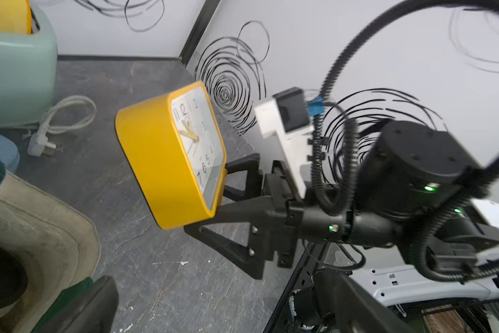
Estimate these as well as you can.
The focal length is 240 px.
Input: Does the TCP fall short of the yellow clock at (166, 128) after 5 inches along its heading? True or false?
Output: false
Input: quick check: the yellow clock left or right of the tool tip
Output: left
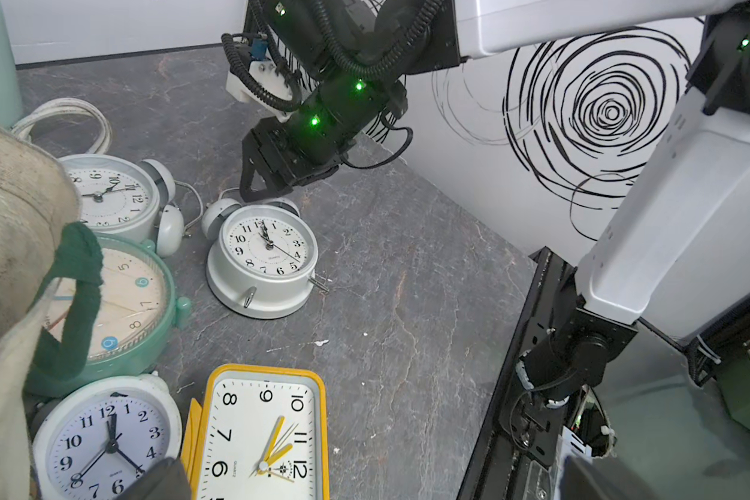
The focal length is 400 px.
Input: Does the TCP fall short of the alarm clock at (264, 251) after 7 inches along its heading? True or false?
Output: true
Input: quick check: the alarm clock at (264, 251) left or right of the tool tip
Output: left
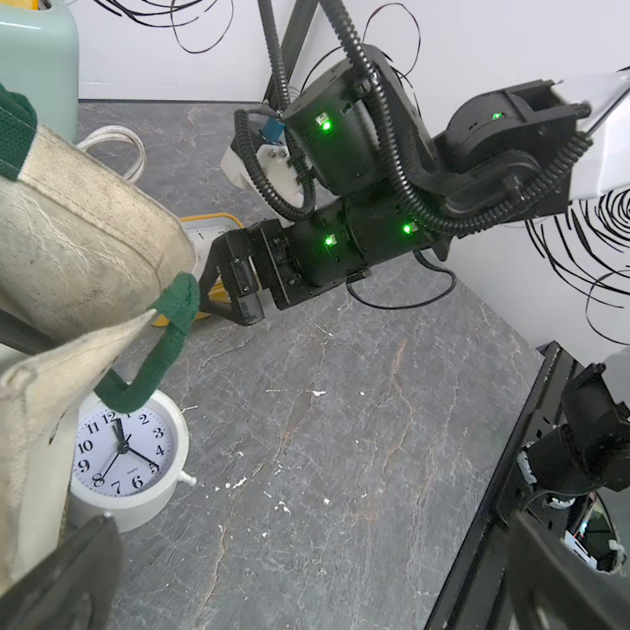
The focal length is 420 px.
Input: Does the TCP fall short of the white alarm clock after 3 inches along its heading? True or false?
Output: true
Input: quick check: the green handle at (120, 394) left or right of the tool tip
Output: left
